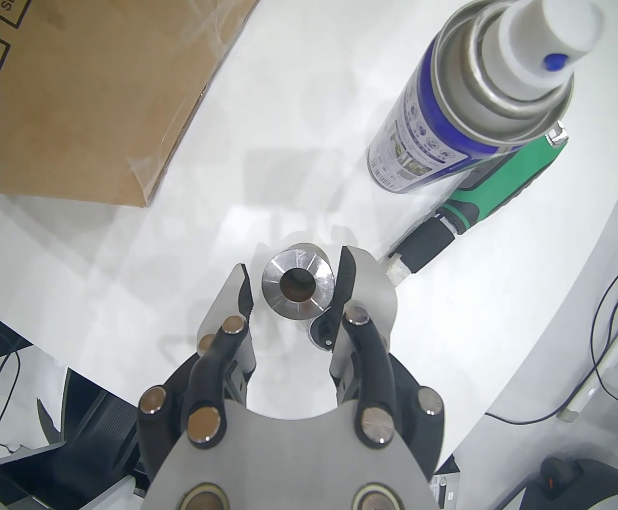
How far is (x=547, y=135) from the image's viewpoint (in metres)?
0.117

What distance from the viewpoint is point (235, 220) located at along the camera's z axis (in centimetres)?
16.8

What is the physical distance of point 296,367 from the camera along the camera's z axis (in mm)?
182

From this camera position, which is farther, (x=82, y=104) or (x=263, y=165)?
(x=263, y=165)

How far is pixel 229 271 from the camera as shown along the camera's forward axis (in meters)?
0.175

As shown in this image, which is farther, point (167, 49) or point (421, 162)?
point (167, 49)

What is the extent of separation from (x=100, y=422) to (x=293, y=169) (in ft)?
1.912

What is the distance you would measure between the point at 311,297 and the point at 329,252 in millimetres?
56

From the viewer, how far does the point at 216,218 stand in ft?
0.555

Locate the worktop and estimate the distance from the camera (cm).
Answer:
(192,242), 17.4 cm

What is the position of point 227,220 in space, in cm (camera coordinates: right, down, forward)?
(-5.5, -2.7, 16.9)

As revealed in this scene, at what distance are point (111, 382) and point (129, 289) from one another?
0.093 metres

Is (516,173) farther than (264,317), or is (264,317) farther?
(264,317)

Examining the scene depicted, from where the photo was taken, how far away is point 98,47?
0.083 metres

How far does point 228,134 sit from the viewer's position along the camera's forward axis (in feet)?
0.521

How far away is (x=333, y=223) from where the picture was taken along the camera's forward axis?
0.533ft

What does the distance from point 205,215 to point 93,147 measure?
74 millimetres

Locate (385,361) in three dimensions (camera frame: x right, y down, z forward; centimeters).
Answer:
(2.5, 3.1, 7.2)

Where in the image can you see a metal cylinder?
[297,286]
